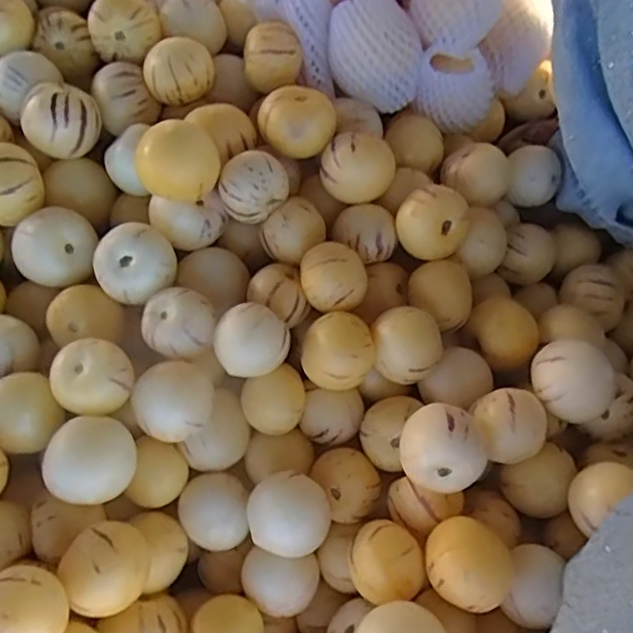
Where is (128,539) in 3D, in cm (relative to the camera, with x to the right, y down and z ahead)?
(-12.2, 14.4, 40.6)

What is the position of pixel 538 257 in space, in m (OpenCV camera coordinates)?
(0.186, -0.049, 0.527)

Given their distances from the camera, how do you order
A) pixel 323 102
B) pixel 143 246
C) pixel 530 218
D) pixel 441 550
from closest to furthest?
pixel 441 550 → pixel 143 246 → pixel 323 102 → pixel 530 218

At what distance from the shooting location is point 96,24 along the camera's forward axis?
49.9 cm

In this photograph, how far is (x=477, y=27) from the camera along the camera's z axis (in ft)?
1.657

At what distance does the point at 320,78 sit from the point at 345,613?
0.414 metres

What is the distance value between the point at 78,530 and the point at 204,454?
9.8 centimetres

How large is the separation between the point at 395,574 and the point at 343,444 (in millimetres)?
106

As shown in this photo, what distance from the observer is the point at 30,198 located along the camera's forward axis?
0.469 metres

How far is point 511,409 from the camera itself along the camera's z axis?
431 mm

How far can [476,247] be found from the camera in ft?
1.627

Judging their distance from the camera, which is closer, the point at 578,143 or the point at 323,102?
the point at 578,143

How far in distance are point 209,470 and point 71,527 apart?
103 millimetres

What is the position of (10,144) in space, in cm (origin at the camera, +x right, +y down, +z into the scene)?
(-22.7, -12.8, 46.6)

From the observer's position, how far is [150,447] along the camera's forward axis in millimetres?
458

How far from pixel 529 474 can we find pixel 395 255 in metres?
0.192

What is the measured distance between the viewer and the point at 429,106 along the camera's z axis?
1.745 feet

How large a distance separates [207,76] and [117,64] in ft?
0.235

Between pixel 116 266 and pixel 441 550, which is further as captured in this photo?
pixel 116 266

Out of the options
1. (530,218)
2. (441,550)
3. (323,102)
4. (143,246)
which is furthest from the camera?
(530,218)

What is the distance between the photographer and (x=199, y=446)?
0.459m

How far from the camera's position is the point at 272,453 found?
0.469 metres
